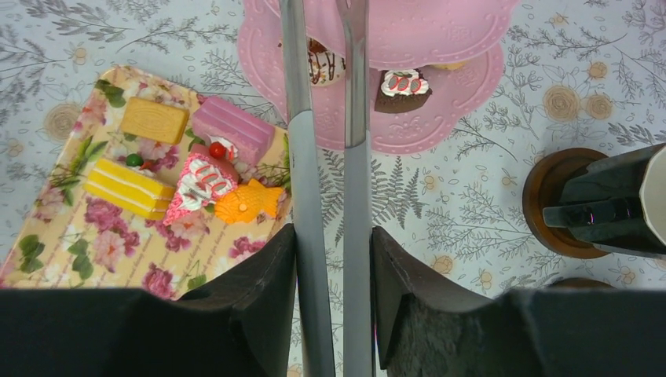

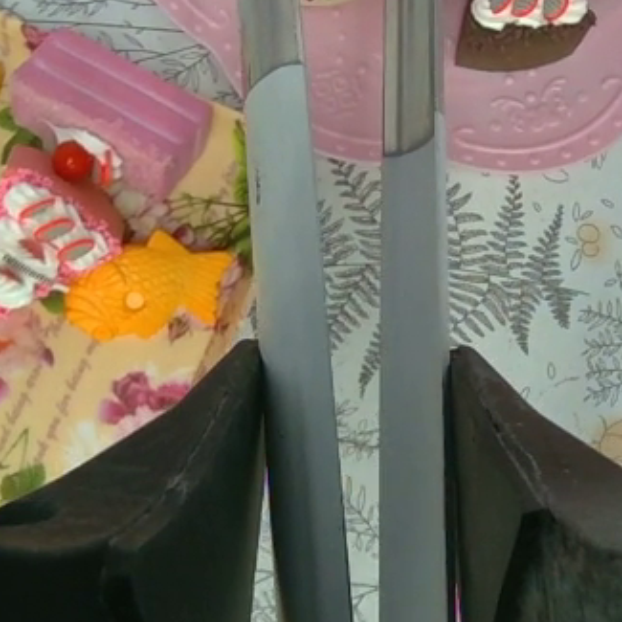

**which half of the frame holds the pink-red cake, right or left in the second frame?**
left

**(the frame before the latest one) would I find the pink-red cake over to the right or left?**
left

